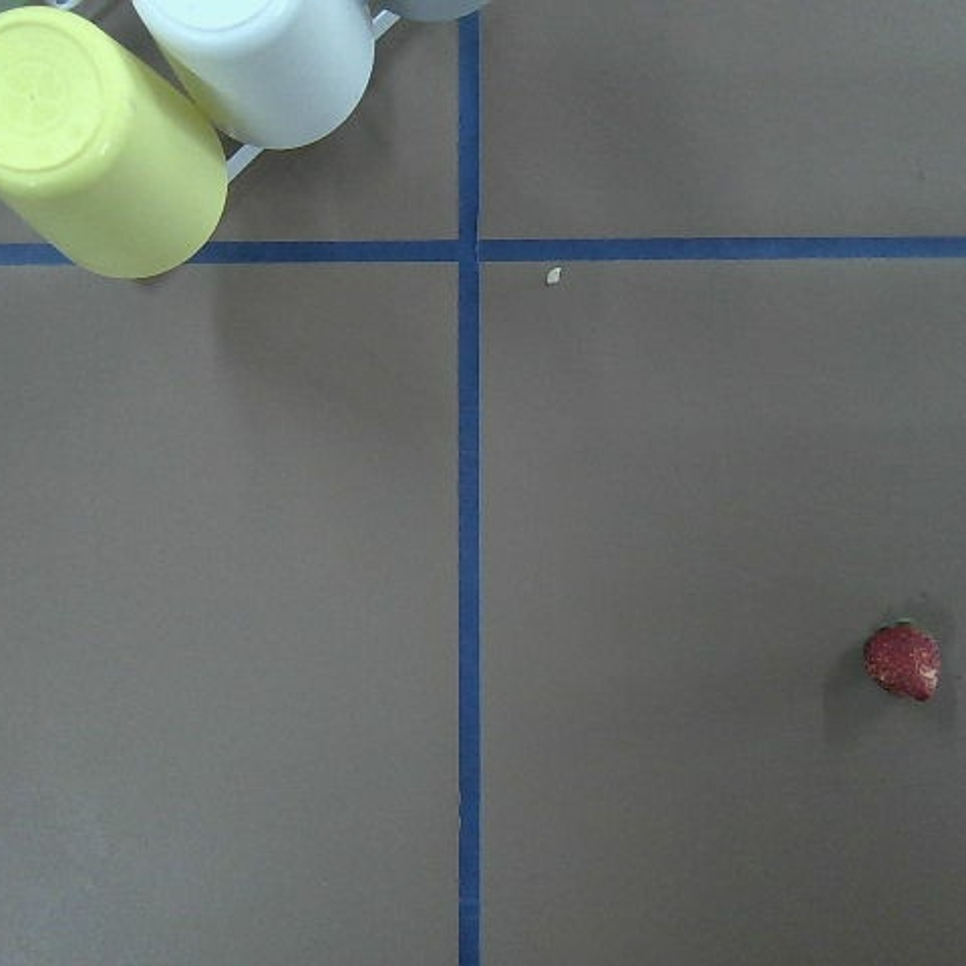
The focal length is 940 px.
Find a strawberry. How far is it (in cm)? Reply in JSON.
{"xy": [904, 659], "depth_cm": 39.7}
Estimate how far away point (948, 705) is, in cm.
42.4
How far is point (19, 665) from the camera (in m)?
0.435
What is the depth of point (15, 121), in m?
0.274
